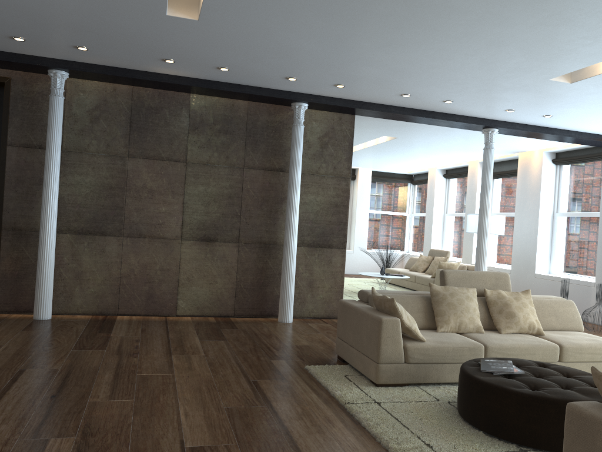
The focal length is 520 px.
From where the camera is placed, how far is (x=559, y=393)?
10.6 feet

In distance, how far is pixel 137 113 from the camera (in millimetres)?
6590

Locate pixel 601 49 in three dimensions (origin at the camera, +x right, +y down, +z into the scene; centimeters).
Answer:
(262, -154, 456)

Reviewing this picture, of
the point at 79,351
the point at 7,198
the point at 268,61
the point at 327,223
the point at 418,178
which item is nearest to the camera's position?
the point at 79,351

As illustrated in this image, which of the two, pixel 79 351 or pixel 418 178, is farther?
pixel 418 178

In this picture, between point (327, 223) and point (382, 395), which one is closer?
point (382, 395)

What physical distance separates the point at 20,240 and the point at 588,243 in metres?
8.91

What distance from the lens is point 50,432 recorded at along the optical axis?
303 centimetres

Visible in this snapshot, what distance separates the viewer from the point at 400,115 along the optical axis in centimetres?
720

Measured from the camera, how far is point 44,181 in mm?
6066

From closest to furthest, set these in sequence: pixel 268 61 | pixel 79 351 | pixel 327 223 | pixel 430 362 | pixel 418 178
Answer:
pixel 430 362 → pixel 79 351 → pixel 268 61 → pixel 327 223 → pixel 418 178

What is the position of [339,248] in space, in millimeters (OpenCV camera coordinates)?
(544, 320, 7371)

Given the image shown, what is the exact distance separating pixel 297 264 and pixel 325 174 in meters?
1.32

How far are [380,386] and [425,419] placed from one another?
72 centimetres

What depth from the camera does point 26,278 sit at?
6281 mm

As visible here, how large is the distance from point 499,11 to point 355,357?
3.05 meters

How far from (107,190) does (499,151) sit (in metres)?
7.42

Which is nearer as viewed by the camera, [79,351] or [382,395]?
[382,395]

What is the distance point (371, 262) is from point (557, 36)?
35.6ft

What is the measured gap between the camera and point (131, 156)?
21.6 feet

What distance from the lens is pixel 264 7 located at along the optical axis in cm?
414

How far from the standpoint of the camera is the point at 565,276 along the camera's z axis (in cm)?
946

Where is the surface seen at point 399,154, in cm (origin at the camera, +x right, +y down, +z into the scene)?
(218, -158, 1153)
